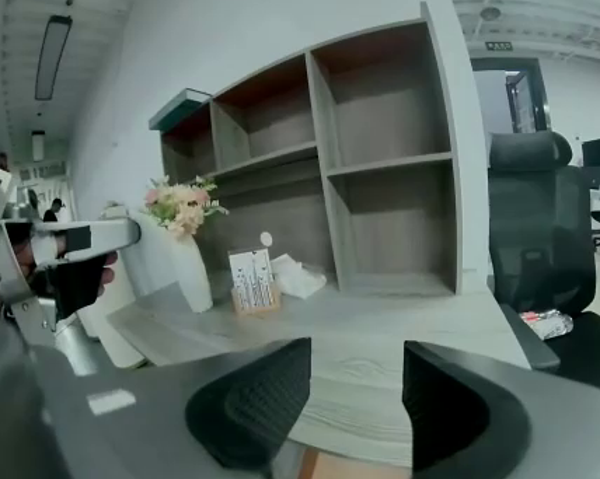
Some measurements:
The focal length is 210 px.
Pixel 331,345 is at a depth of 30.8 cm.
Relative to the camera, pixel 317,275 sits at a depth of 51.6 cm.
Looking at pixel 180,136 and pixel 398,109, the one further back is pixel 180,136.
